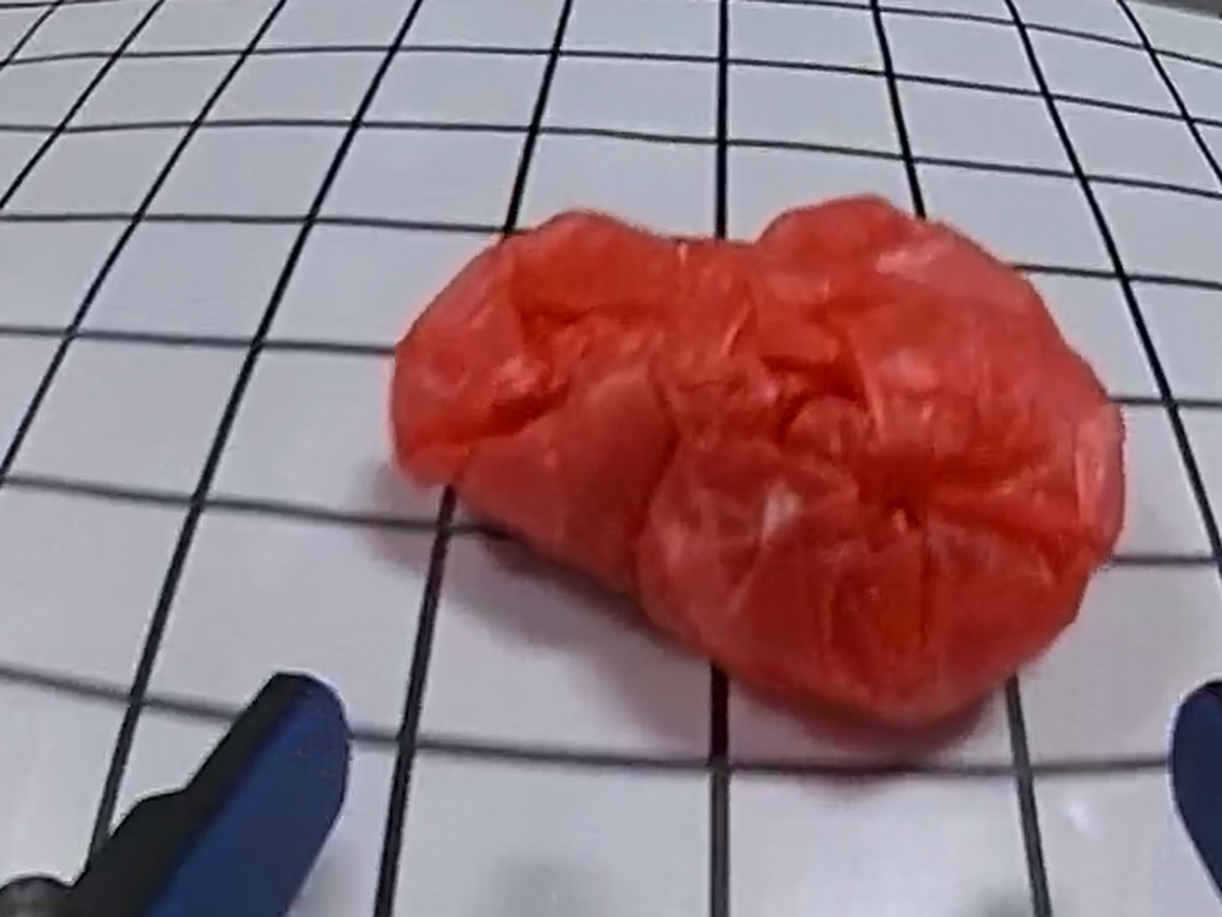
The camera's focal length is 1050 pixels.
(1) What size is the red plastic bag at (841,450) along its longest edge? No need to be exact.
Solution: Around 10 cm long.
(2) Report the depth value at the red plastic bag at (841,450). No need to be exact.
Solution: Its depth is about 13 cm.
(3) How wide is the red plastic bag at (841,450), for grasping purposes? No need to be exact.
Solution: roughly 7 cm
